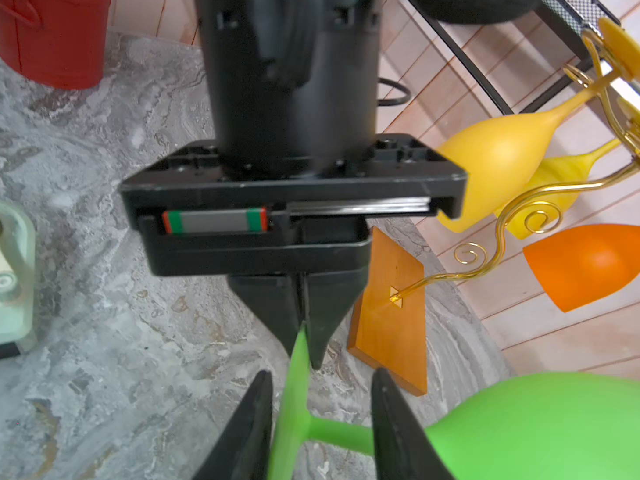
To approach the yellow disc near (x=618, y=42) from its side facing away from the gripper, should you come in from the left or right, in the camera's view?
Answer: Right
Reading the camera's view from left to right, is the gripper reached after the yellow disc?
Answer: No
